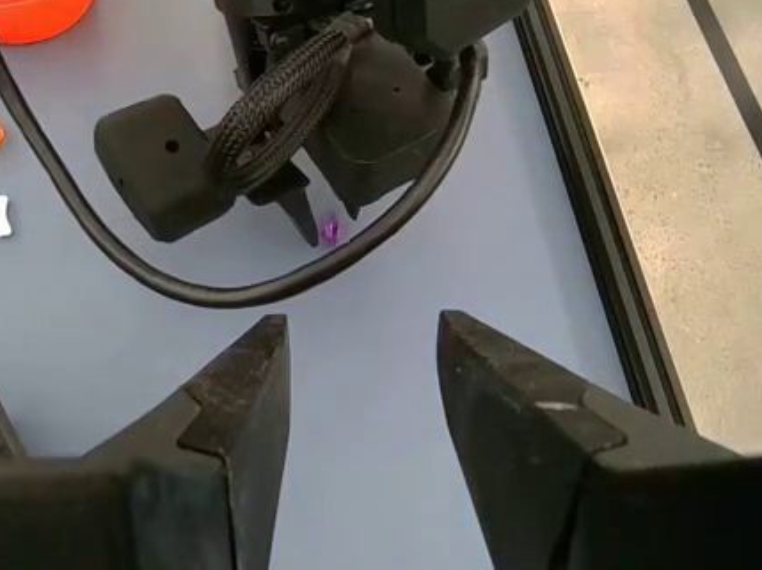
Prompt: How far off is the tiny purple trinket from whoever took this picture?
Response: It's roughly 34.9cm from the lens.

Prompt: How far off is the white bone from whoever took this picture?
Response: It's roughly 32.2cm from the lens.

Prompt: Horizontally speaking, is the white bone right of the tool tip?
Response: no

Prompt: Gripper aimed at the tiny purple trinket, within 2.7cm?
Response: no

